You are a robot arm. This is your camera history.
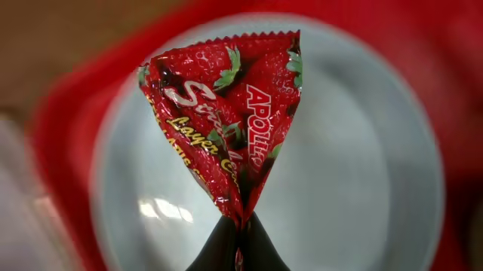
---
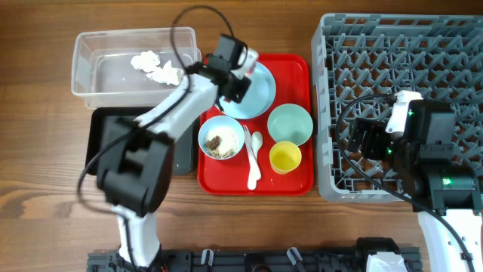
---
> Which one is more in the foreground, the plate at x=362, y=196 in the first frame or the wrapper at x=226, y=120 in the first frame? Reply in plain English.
The wrapper sits closer.
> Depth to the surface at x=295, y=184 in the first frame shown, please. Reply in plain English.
Its depth is about 0.151 metres.
